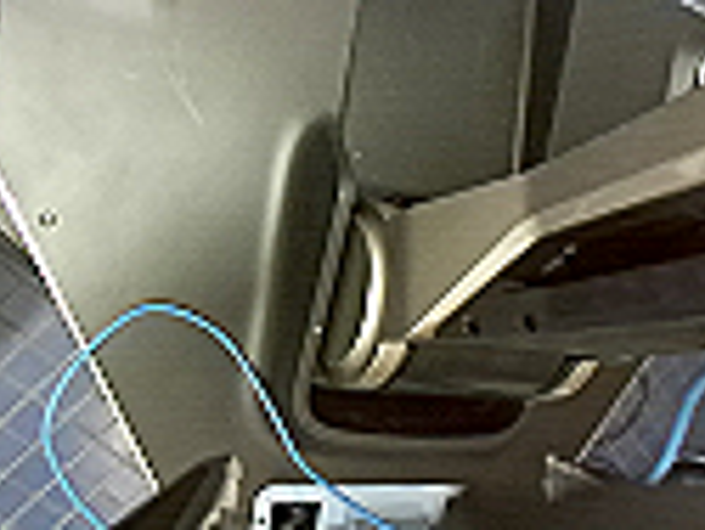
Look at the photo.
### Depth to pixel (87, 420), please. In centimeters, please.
62.2 centimeters

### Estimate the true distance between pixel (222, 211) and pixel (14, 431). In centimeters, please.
48.5 centimeters

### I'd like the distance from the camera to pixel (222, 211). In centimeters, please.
33.6 centimeters

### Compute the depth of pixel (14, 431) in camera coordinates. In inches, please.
23.1 inches

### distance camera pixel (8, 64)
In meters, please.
0.282 meters

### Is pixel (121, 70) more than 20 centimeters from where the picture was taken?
yes

